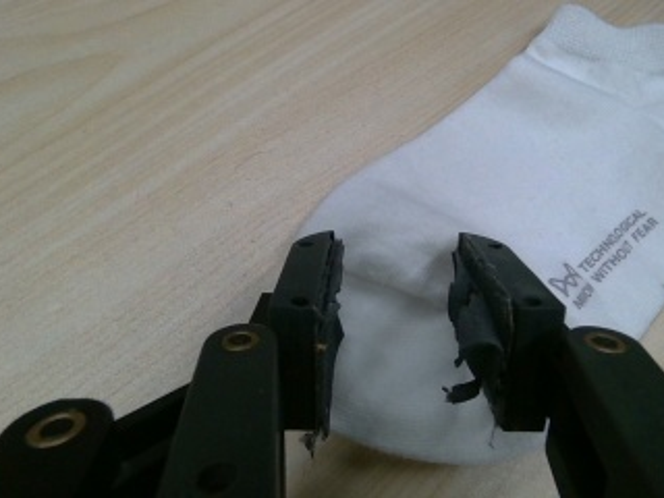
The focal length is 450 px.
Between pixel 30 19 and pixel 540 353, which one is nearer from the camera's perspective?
pixel 540 353

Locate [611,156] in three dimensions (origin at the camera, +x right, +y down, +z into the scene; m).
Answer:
(0.090, -0.030, 0.140)

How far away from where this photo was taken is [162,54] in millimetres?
151

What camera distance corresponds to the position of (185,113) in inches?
5.54

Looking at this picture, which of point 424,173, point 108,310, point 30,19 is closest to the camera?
point 108,310

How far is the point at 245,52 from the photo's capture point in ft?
0.502

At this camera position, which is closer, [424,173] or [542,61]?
[424,173]

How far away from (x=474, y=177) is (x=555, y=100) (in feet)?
0.153

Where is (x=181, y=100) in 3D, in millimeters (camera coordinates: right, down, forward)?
(-47, -46, 143)

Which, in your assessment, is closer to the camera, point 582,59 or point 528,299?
point 528,299

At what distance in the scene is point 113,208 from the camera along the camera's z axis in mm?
126

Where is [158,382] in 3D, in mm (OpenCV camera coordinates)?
(-40, 31, 107)

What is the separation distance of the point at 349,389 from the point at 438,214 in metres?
0.048

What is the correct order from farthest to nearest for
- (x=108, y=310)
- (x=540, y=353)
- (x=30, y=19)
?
1. (x=30, y=19)
2. (x=108, y=310)
3. (x=540, y=353)

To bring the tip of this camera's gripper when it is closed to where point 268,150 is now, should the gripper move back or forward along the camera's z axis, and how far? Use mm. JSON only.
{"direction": "forward", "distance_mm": 23}

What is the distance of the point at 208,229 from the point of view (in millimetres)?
124

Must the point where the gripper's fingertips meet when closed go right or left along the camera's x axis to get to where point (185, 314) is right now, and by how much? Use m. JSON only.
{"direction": "left", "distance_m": 0.053}

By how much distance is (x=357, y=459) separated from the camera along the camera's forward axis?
100 mm

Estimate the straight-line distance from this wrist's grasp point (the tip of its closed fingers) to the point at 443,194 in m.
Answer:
0.034

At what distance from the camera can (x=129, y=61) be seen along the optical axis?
0.149 meters

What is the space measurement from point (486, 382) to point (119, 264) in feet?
0.308

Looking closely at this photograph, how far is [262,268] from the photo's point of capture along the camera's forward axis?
0.119m

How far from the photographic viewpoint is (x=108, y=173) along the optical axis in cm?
13.0

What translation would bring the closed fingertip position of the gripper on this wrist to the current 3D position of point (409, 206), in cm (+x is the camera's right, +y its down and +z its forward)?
(0.3, -1.8, 0.1)

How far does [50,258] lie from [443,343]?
10.0 cm

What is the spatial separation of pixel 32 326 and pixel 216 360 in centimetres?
7.2

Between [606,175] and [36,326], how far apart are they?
16.5 centimetres
